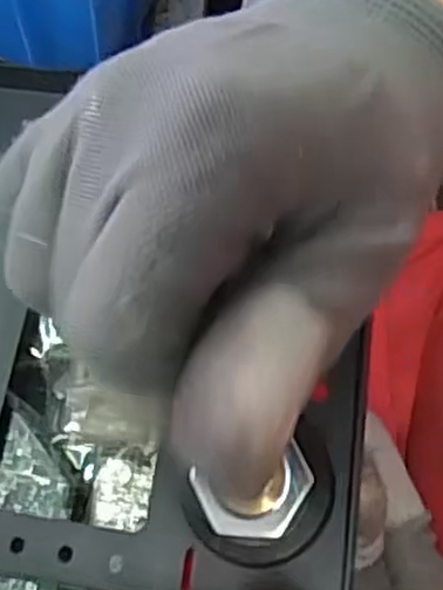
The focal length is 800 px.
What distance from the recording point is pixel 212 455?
0.131 m

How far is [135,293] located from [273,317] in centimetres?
2.5

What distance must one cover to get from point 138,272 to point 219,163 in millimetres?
23

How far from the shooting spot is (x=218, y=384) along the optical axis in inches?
5.30

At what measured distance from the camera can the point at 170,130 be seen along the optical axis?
0.454ft

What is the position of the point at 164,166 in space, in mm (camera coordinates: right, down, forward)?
(-10, -22, 136)

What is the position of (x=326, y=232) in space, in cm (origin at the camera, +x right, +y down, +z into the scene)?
(2.0, -1.2, 15.4)

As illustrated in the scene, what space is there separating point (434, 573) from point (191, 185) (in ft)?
0.557

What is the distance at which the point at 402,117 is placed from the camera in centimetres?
15.6

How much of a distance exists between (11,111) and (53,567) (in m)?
0.147

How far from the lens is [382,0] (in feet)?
0.568

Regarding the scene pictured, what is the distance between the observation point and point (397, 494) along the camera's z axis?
25.1 cm

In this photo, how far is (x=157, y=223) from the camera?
0.134 m

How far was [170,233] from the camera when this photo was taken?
0.134 metres

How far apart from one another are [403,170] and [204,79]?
43mm

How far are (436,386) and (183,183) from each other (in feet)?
0.880

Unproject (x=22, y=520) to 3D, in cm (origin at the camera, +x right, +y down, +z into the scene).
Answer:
(-5.4, 6.1, 22.6)

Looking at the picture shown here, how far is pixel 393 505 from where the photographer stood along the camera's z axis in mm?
252
